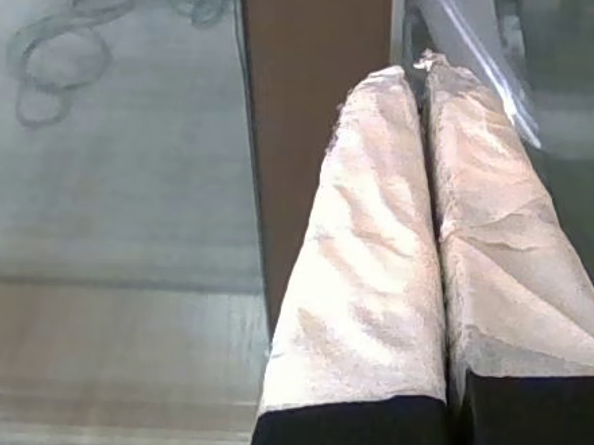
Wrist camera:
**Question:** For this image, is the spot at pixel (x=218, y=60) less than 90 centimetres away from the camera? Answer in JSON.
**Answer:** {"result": true}

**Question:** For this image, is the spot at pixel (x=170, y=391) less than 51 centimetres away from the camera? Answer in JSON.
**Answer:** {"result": false}

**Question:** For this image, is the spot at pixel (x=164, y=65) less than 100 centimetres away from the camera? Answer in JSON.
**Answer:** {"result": true}

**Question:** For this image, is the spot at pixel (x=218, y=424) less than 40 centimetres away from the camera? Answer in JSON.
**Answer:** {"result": false}

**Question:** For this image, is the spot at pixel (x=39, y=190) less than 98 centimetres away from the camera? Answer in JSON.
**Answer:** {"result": true}

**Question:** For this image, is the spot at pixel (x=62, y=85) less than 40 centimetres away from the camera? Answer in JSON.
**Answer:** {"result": false}

